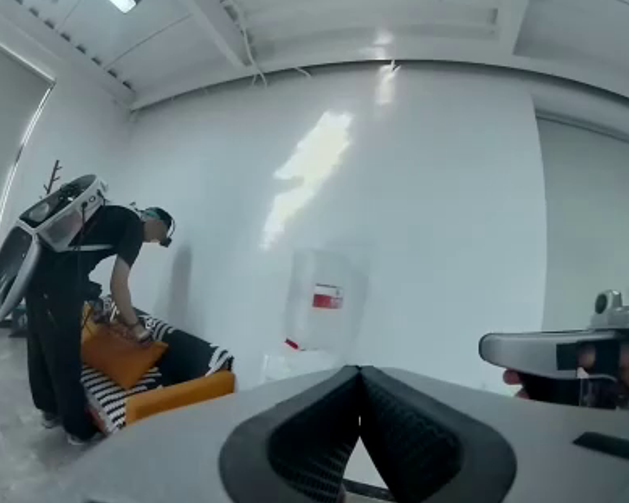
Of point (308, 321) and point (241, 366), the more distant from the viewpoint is point (241, 366).
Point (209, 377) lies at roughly 4.2 feet from the camera.
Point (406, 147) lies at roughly 4.2 feet from the camera.
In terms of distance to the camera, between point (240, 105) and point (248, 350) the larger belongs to point (240, 105).
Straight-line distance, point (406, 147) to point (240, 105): 4.8 feet.
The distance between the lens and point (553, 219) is 3.3 feet.
